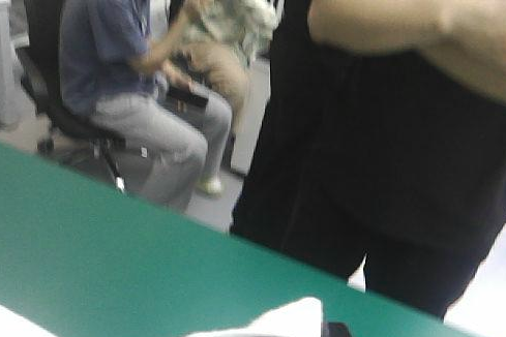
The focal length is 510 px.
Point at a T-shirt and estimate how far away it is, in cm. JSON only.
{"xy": [105, 33], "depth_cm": 146.3}
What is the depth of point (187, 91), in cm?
183.0
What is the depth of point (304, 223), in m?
0.976
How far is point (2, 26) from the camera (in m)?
2.005
